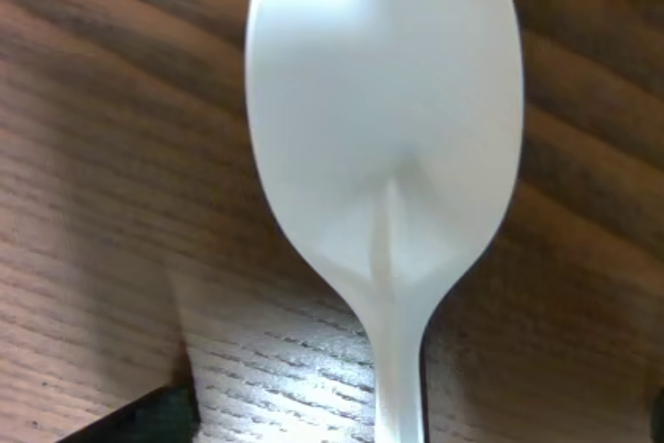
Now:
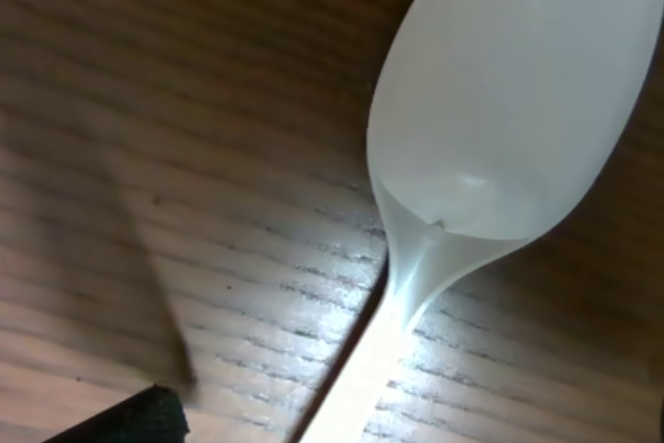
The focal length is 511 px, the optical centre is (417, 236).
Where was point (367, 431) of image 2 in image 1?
out of view
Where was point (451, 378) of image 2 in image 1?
out of view
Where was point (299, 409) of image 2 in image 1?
out of view
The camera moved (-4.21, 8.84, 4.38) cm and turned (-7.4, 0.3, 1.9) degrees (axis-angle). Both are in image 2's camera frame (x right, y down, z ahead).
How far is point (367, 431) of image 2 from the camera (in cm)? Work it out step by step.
Match in image 1: out of view, so can't triangulate
Estimated depth: about 10.9 cm
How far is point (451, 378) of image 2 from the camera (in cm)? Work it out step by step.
Match in image 1: out of view, so can't triangulate
Estimated depth: about 10.4 cm
